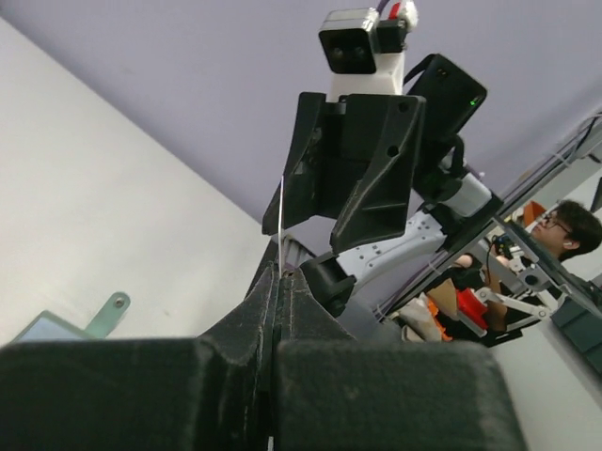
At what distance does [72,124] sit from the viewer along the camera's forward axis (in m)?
0.625

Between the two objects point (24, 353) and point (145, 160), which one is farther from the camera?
point (145, 160)

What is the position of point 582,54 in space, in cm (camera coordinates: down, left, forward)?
(-31.7, -50.6, 66.0)

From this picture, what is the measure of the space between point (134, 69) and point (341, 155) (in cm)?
66.0

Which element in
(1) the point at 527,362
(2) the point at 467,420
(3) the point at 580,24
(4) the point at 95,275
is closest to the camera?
(2) the point at 467,420

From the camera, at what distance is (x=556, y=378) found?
2.235 metres

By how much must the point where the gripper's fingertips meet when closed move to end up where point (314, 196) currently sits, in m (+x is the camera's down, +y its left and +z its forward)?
(-0.046, -0.016, 0.157)

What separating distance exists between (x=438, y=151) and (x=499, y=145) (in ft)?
1.491

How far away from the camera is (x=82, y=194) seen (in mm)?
519

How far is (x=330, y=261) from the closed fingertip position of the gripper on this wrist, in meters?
0.409

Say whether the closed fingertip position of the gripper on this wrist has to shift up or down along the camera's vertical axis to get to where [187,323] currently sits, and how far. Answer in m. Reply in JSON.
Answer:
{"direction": "down", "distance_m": 0.104}

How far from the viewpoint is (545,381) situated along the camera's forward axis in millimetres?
2273

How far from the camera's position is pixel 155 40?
28.91 inches

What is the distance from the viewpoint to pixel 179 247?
581 mm

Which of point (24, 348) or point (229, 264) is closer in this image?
point (24, 348)

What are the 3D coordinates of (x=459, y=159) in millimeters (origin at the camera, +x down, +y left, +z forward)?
(-77, -169, 397)

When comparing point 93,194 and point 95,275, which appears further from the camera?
point 93,194

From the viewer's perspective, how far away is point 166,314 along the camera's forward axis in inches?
18.42

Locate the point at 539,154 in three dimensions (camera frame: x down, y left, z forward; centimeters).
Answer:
(-15.3, -47.8, 73.8)

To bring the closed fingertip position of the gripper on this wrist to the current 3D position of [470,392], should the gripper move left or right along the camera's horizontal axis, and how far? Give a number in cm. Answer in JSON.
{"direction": "right", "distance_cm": 2.1}

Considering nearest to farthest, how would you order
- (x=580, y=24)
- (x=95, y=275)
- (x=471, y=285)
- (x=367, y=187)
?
(x=367, y=187) → (x=95, y=275) → (x=580, y=24) → (x=471, y=285)

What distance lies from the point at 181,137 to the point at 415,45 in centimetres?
51.4

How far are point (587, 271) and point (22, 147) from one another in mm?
2924

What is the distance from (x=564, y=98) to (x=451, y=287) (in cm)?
63.7

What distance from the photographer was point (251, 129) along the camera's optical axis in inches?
30.82

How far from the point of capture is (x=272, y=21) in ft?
2.293

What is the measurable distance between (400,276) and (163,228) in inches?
21.72
